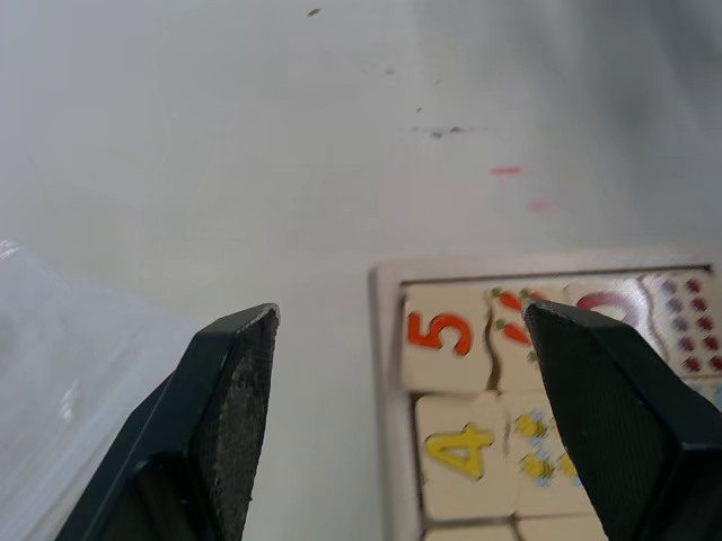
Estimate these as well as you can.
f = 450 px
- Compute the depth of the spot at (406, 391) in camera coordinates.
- ~148 millimeters
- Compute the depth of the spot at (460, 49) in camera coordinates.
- ~204 millimeters
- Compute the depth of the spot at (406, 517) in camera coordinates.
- ~133 millimeters
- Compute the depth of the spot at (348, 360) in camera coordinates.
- ~155 millimeters
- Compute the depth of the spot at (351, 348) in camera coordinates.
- ~157 millimeters
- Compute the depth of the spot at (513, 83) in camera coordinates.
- ~197 millimeters
